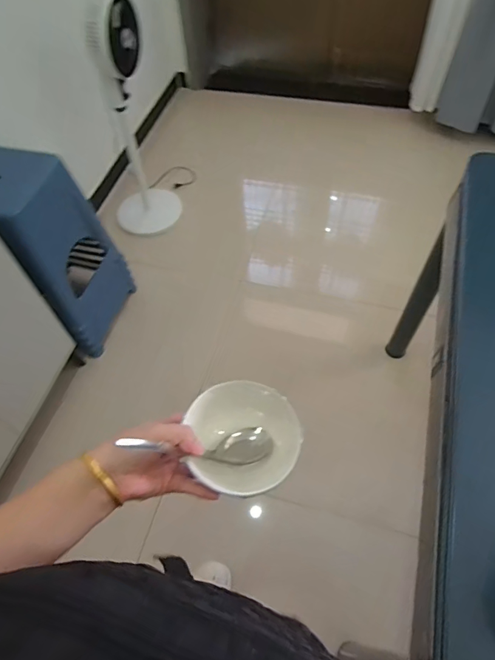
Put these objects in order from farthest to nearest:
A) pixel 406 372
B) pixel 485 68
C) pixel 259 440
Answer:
pixel 485 68, pixel 406 372, pixel 259 440

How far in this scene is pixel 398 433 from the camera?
149.0 cm

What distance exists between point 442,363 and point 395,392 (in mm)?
868

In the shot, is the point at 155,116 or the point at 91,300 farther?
the point at 155,116

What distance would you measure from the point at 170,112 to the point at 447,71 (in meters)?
1.525

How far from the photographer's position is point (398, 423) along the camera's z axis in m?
1.501

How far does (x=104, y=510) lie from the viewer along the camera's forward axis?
0.362 m

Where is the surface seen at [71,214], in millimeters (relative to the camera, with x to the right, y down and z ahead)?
(-547, -358, 1326)

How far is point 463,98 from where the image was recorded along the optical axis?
2.050 m

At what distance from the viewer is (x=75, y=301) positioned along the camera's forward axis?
4.630 feet

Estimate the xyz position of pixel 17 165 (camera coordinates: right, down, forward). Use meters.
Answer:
(-0.667, -0.476, 1.237)

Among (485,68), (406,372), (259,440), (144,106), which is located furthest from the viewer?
(144,106)

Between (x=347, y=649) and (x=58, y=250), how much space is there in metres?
1.345

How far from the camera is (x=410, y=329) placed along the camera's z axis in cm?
140.1

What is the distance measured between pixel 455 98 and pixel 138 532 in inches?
90.62

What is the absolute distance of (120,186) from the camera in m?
2.155

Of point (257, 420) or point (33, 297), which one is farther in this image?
point (33, 297)

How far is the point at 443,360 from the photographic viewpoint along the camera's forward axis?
71.3 cm

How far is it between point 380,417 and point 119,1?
164.9 cm

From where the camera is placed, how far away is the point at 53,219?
4.131 feet

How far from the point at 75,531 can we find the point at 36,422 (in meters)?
1.149

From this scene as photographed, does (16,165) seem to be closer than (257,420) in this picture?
No

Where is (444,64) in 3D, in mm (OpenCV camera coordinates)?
(905, -1222, 2009)
